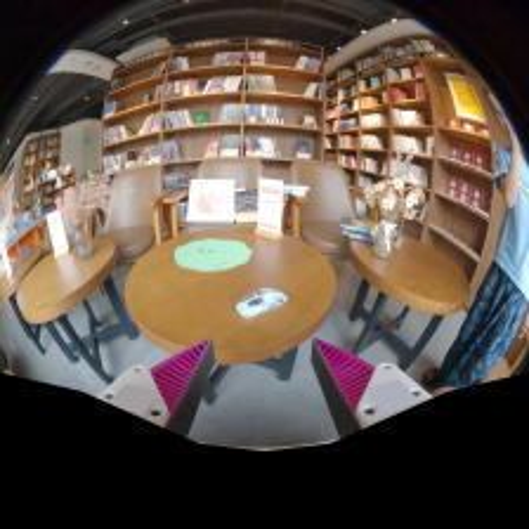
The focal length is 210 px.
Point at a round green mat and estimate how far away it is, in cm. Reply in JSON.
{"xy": [213, 253], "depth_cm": 64.2}
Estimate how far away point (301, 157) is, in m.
2.126
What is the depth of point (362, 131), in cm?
250.8
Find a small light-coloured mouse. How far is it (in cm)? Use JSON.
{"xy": [260, 303], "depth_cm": 43.2}
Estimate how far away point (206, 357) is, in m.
0.129
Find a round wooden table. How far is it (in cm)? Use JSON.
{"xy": [178, 308], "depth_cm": 41.6}
